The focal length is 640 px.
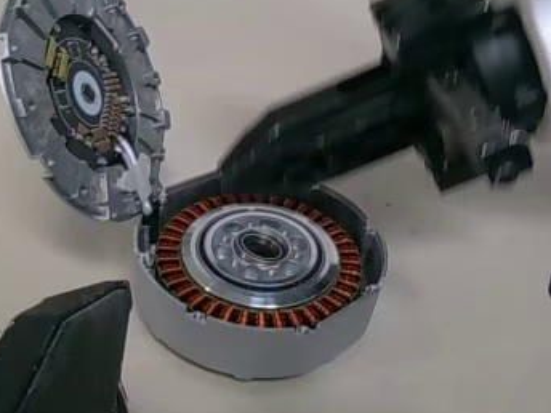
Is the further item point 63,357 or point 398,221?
point 398,221

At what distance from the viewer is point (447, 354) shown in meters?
0.221

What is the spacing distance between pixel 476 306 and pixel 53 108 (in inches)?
6.63

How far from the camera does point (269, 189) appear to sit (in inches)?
8.98

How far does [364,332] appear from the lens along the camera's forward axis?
0.217m

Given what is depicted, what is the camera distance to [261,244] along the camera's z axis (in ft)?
0.732

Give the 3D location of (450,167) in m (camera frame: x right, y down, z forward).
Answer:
(0.059, -0.013, 0.214)

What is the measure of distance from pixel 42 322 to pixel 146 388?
124 millimetres

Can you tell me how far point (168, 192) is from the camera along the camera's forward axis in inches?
9.04

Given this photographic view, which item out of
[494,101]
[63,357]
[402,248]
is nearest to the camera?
[63,357]

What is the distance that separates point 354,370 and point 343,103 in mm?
90

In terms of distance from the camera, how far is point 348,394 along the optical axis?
0.664 ft

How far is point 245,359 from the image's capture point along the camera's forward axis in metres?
0.195

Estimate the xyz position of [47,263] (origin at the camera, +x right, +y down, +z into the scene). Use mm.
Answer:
(-83, 21, 229)

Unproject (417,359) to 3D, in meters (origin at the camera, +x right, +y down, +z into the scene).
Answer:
(0.049, 0.053, 0.218)

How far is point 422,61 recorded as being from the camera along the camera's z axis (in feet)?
0.639

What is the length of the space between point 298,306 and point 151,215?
0.206 ft

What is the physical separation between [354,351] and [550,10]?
124 millimetres

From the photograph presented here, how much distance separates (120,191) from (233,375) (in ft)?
0.244

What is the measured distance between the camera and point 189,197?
23.3 cm

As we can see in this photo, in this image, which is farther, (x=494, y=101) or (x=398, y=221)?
(x=398, y=221)

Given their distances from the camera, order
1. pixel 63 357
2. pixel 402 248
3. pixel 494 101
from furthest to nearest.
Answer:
1. pixel 402 248
2. pixel 494 101
3. pixel 63 357
